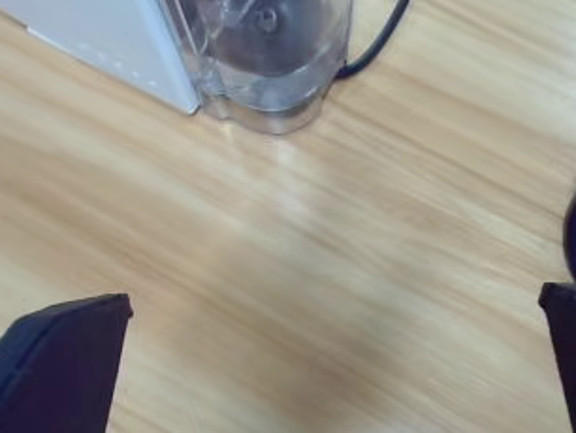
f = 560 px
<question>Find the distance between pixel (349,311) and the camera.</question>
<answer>32.0 centimeters</answer>
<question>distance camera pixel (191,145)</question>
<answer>36.4 centimeters</answer>
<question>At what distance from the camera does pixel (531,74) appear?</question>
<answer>36.5 centimeters</answer>
